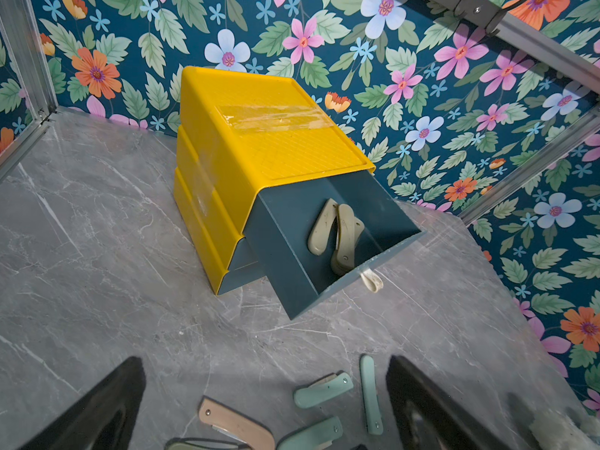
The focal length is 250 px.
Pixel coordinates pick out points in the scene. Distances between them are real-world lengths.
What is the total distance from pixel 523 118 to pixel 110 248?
94.3cm

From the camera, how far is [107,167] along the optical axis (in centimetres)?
42.9

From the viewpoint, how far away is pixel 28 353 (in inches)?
9.61

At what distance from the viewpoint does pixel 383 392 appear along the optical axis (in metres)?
0.405

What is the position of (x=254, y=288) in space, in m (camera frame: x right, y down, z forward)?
(-0.078, 0.099, 0.415)

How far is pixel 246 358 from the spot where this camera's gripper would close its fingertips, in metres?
0.287

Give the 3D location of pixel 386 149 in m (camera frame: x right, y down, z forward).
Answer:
(0.223, -0.188, 0.701)

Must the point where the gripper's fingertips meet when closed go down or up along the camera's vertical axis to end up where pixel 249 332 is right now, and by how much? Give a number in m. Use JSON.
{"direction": "down", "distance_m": 0.099}

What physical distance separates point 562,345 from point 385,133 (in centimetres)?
65.4

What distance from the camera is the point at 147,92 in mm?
497

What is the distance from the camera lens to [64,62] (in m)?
0.434

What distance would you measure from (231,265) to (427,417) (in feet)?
0.883

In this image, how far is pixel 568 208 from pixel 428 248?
0.357 meters

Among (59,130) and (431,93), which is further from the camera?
(431,93)

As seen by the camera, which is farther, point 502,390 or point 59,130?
point 502,390

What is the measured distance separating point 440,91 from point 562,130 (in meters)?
0.385

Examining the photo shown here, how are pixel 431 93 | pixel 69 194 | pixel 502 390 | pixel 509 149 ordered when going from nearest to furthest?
pixel 69 194 → pixel 502 390 → pixel 431 93 → pixel 509 149

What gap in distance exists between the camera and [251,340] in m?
0.362

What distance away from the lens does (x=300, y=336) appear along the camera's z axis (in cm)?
39.9

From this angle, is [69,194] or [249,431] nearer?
[249,431]

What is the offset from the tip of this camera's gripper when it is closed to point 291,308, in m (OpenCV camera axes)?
(0.002, 0.021, 0.138)

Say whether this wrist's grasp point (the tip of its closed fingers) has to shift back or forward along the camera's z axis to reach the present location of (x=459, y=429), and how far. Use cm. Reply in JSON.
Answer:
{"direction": "back", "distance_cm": 2.8}

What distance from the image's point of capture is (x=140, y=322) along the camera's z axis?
0.311 meters

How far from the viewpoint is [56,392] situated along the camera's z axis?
9.37 inches

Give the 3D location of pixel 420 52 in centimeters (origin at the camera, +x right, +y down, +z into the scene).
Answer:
(23.9, -32.6, 54.2)

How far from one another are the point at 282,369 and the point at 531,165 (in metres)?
0.871

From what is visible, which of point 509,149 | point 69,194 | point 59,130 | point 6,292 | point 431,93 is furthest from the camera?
point 509,149
